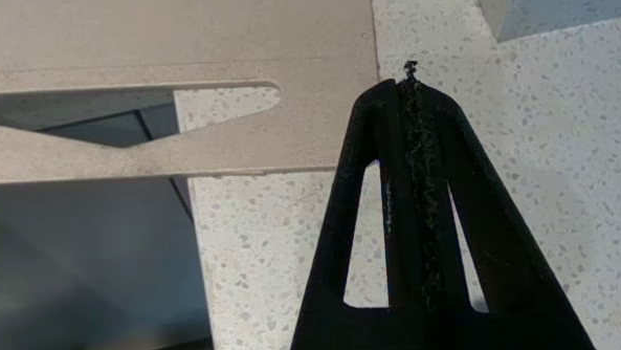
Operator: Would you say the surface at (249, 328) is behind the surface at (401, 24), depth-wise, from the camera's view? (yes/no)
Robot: No
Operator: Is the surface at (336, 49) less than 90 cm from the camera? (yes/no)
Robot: Yes
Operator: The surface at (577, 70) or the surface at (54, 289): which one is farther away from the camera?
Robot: surface at (54, 289)
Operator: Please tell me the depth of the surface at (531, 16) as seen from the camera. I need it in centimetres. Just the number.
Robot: 34.1
